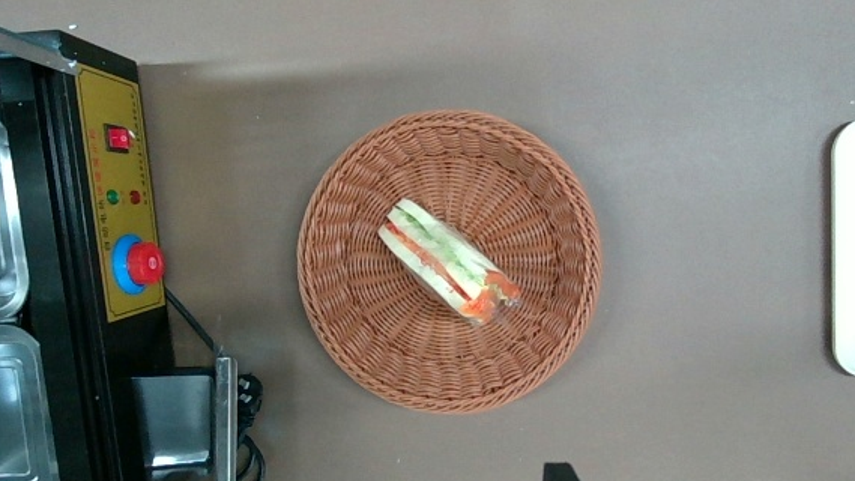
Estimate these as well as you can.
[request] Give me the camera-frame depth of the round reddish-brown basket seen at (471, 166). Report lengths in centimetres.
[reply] Depth: 58.9 cm.
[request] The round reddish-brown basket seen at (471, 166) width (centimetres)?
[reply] Probably around 29.1 cm.
